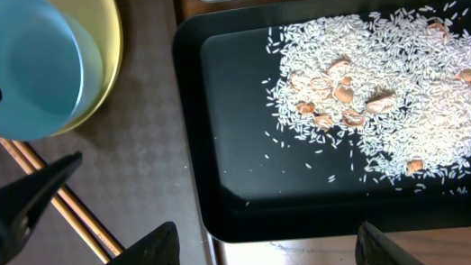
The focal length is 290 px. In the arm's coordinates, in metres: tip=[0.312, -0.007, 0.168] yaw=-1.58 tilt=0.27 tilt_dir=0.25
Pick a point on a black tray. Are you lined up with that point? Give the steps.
Black tray: pixel (263, 204)
Where the gripper would land: (278, 146)
Error right in the image ≈ -0.014 m
Error up in the image ≈ -0.057 m
Image right, in the arm's axes = (cos(yaw), sin(yaw)) = (cos(-1.58), sin(-1.58)) = (-0.009, -1.000)
Image up, in the arm's axes = (-sin(yaw), cos(yaw)) = (1.000, -0.009)
Move = error right × image right + error up × image up = -0.014 × (-0.009, -1.000) + (-0.057) × (1.000, -0.009) = (-0.057, 0.015) m
Goal = tip + move = (0.312, -0.007) + (-0.057, 0.015) = (0.255, 0.008) m
Distance to move = √((-0.057)² + 0.015²) = 0.059 m
Lined up (within 0.02 m)? 0.059 ≥ 0.02, so no
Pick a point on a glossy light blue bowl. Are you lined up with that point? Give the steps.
Glossy light blue bowl: pixel (39, 56)
Where the gripper would land: (278, 146)
Error right in the image ≈ -0.223 m
Error up in the image ≈ 0.082 m
Image right, in the arm's axes = (cos(yaw), sin(yaw)) = (cos(-1.58), sin(-1.58)) = (-0.009, -1.000)
Image up, in the arm's axes = (-sin(yaw), cos(yaw)) = (1.000, -0.009)
Move = error right × image right + error up × image up = -0.223 × (-0.009, -1.000) + 0.082 × (1.000, -0.009) = (0.084, 0.222) m
Goal = tip + move = (0.312, -0.007) + (0.084, 0.222) = (0.396, 0.215) m
Distance to move = √(0.084² + 0.222²) = 0.237 m
Lined up (within 0.02 m)? 0.237 ≥ 0.02, so no
